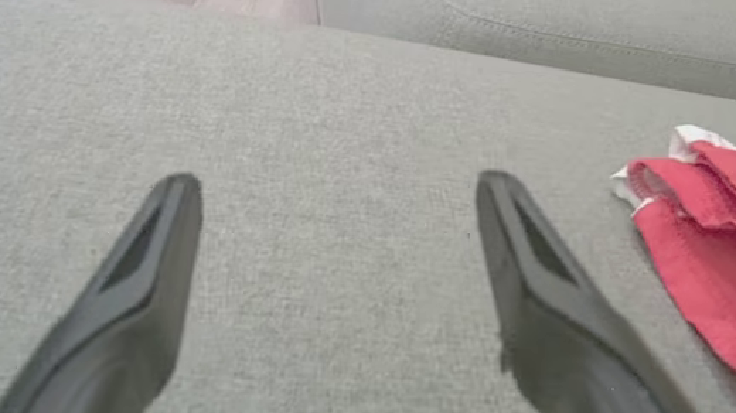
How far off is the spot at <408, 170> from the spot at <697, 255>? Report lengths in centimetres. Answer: approx 11 centimetres
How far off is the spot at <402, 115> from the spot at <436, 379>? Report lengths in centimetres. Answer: approx 15 centimetres
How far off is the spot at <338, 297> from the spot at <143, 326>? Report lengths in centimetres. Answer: approx 14 centimetres
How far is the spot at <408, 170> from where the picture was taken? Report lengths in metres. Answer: It's 0.28 metres away.
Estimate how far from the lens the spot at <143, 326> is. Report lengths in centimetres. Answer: Estimated at 8 centimetres.
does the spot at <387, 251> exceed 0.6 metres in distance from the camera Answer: Nope
